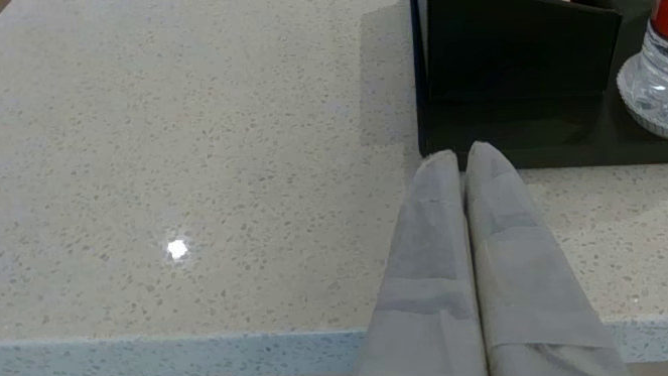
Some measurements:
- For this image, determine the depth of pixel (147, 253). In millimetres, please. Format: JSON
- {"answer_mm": 360}
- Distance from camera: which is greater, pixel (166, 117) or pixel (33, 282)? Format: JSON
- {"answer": "pixel (166, 117)"}
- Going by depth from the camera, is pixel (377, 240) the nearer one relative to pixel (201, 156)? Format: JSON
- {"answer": true}
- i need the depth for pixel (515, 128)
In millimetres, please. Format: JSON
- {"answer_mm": 398}
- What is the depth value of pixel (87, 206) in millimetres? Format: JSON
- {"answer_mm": 395}
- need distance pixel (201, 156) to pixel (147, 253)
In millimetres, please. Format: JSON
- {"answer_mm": 80}
